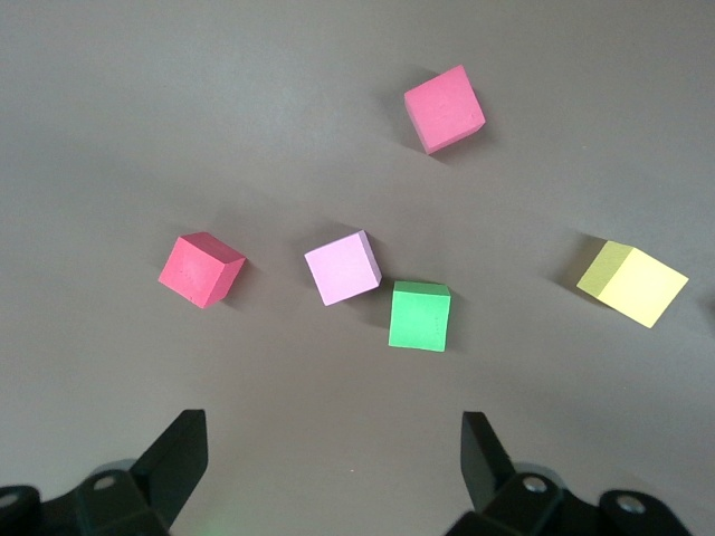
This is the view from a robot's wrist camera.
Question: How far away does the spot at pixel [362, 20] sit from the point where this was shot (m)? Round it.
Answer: Somewhere near 0.47 metres.

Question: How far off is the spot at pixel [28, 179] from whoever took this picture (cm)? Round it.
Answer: About 55 centimetres.

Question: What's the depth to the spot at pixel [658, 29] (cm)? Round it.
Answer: 44 centimetres, roughly.

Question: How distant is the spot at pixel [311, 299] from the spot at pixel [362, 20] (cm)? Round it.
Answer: About 32 centimetres, straight-line.

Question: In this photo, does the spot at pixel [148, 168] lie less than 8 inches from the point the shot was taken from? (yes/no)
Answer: No.

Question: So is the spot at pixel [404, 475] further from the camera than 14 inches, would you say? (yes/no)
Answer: Yes.

